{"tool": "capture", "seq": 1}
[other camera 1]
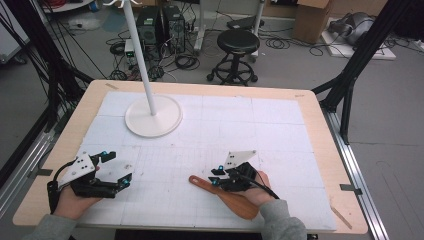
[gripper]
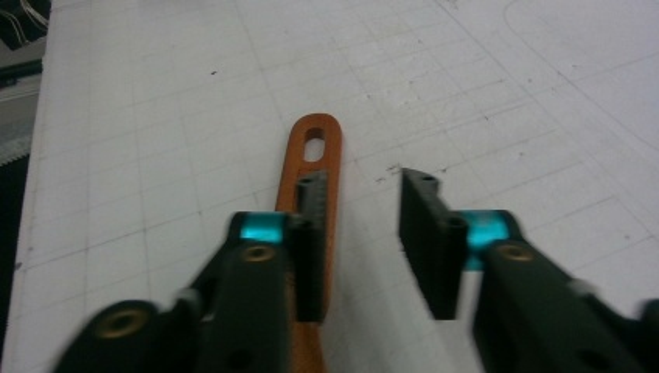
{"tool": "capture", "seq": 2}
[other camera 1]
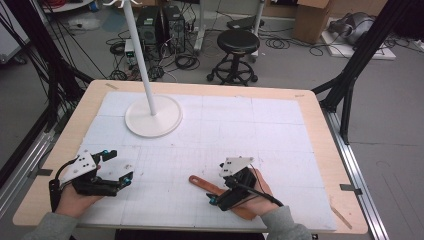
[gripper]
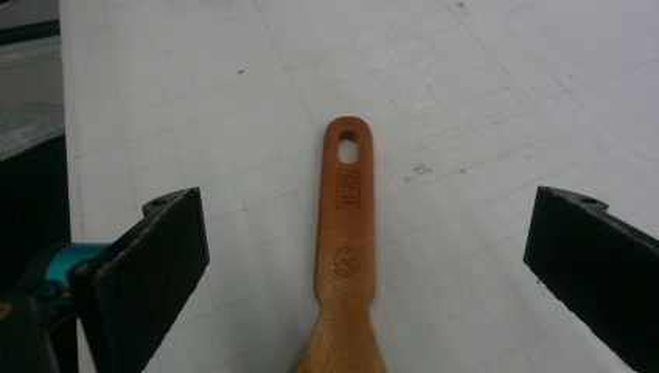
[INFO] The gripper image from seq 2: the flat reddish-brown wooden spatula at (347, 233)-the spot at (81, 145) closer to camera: The flat reddish-brown wooden spatula at (347, 233)
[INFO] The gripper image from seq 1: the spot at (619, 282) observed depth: 12.0 centimetres
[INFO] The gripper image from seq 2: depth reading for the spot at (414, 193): 16.1 centimetres
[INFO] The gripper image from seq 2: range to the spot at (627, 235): 6.1 centimetres
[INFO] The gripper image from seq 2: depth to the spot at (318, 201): 15.9 centimetres
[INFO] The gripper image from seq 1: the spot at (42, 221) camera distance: 14.6 centimetres
